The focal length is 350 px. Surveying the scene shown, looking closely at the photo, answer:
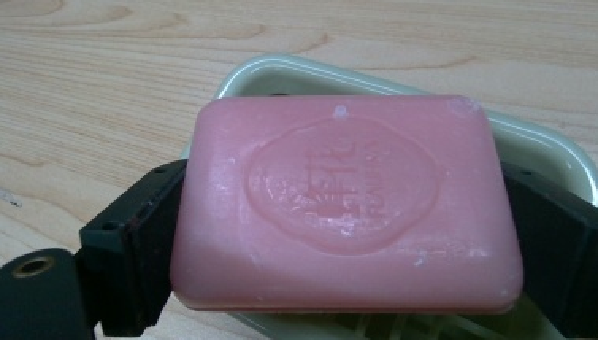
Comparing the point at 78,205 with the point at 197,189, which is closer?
the point at 197,189

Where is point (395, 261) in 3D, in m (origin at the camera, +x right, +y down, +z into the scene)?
(0.019, 0.018, 0.068)

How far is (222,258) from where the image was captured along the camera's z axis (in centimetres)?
7.1

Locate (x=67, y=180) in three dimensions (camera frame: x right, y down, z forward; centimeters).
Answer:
(-11.0, 0.5, 16.6)

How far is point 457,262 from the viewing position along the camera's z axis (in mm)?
67

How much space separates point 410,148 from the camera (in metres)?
0.076

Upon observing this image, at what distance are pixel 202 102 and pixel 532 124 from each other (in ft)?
0.438

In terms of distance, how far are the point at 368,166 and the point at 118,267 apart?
53 mm

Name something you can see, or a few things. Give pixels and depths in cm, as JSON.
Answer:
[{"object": "pale green soap dish", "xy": [563, 154], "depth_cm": 9.2}]

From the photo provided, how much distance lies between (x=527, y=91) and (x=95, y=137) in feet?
0.640

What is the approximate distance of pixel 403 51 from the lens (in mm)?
151

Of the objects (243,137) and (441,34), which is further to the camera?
(441,34)

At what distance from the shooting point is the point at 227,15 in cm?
18.0

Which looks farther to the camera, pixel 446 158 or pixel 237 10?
pixel 237 10

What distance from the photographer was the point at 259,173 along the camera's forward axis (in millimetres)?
77

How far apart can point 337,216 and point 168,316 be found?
0.097 meters

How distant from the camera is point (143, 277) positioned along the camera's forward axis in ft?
0.223

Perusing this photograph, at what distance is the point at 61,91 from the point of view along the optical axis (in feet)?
0.612
